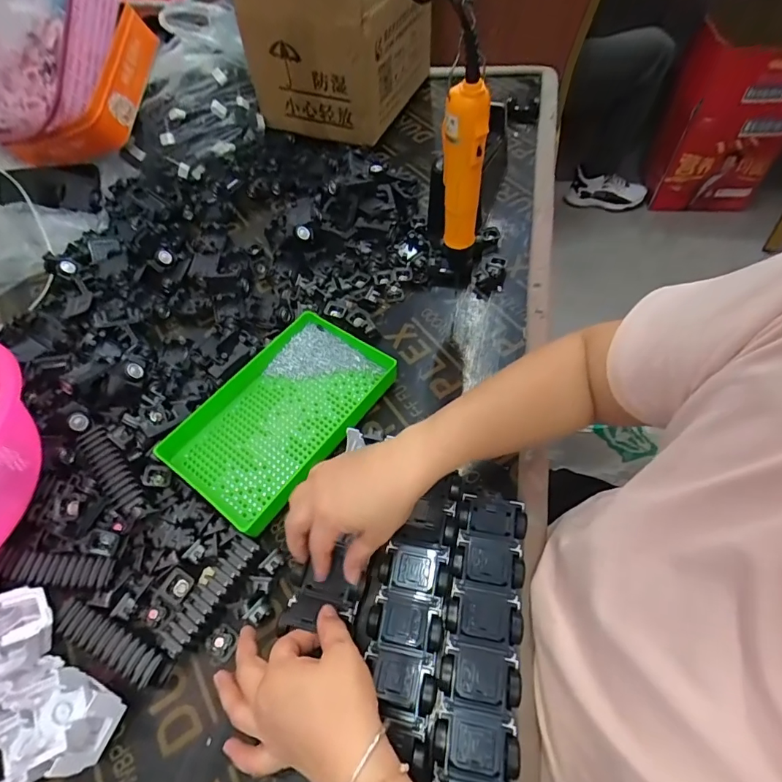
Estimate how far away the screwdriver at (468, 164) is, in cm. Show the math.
Opposite edges: (471, 83), (450, 248)
True size parallel to the image plane ≈ 15.5 cm
Size in pixels = sqrt((471 - 450)^2 + (248 - 83)^2) = 166 px
Focal length ≈ 450 px
Distance = focal length * true size / size in pixels = 450 * 15.5 / 166 = 42.0 cm
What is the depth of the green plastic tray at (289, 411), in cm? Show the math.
Opposite edges: (347, 332), (202, 496)
True size parallel to the image plane ≈ 24.9 cm
Size in pixels = sqrt((347 - 202)^2 + (496 - 332)^2) = 219 px
Distance = focal length * true size / size in pixels = 450 * 24.9 / 219 = 51.2 cm
